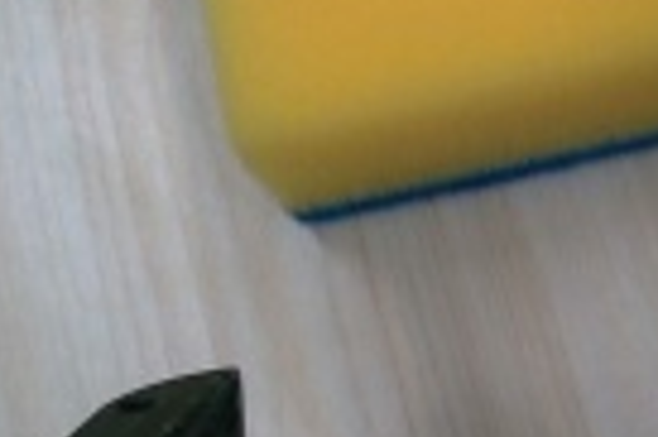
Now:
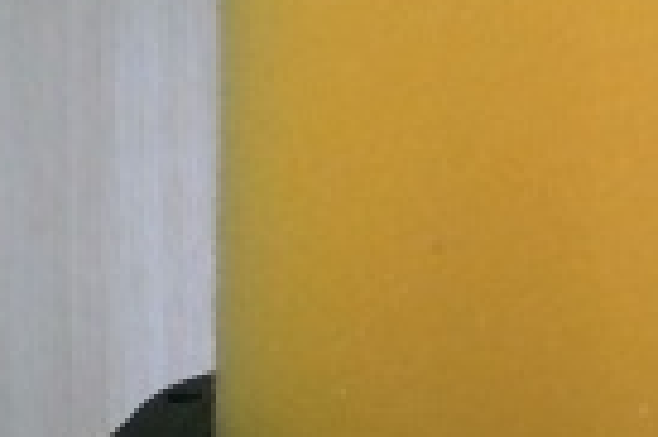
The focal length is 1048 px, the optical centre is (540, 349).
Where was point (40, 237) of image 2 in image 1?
out of view
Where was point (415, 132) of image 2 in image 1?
out of view
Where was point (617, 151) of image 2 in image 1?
out of view
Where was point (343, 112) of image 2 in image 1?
out of view
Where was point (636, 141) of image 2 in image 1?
out of view
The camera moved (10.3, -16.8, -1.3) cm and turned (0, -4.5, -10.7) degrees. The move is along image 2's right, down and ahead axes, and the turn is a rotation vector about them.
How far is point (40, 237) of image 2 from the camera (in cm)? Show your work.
In image 1: out of view, so can't triangulate
Estimated depth ≈ 19.0 cm
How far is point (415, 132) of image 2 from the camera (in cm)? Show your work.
In image 1: out of view, so can't triangulate
Estimated depth ≈ 6.9 cm
